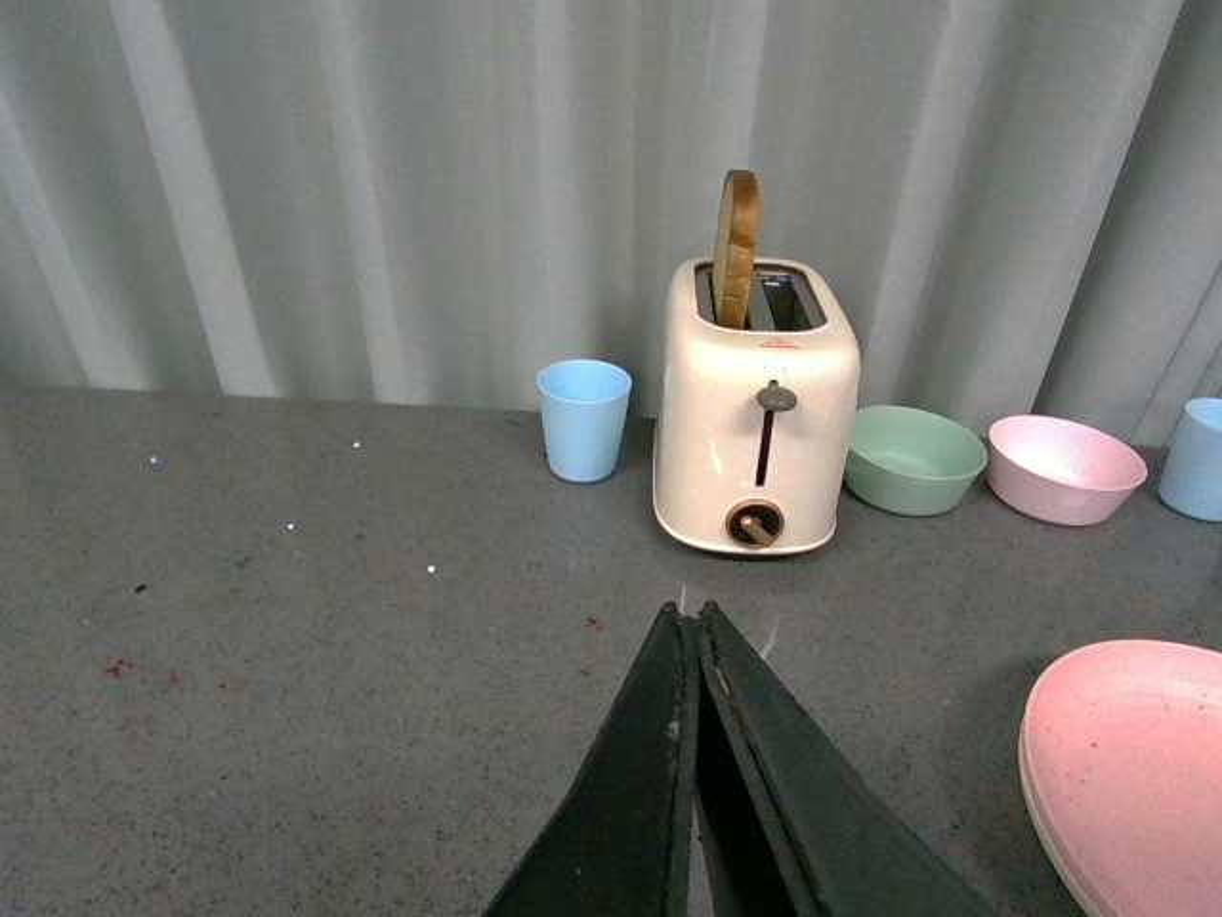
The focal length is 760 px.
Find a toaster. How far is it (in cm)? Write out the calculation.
Pixel: (757, 409)
Edge pixels: (661, 398), (851, 415)
Span in pixels = √((851 − 661)² + (415 − 398)²) = 191 px
Actual span ≈ 12.7 cm
Depth = focal length × actual span / span in pixels = 760 × 12.7 / 191 = 50.5 cm
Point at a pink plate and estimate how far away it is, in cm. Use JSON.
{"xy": [1121, 725], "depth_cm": 42.5}
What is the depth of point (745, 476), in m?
0.513
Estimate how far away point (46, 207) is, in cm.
64.7
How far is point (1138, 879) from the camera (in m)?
0.352
